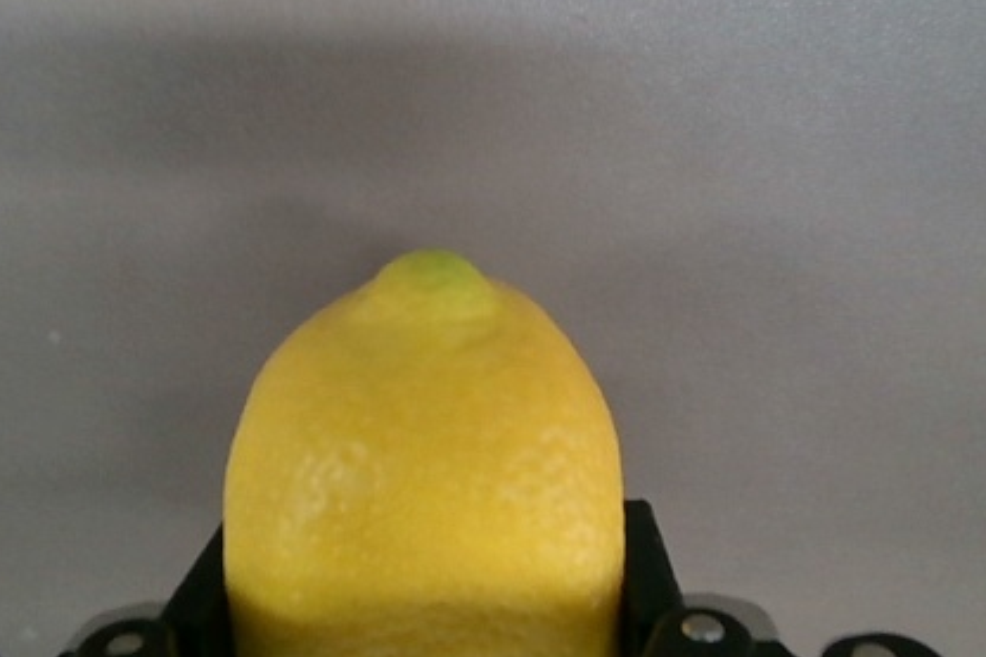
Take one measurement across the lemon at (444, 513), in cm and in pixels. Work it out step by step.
Real span ≈ 5.5 cm
Endpoints: (223, 513), (622, 513)
Apparent span = 622 - 223 = 399 px
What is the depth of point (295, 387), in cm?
12.6
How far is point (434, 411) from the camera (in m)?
0.119
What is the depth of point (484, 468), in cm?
11.7
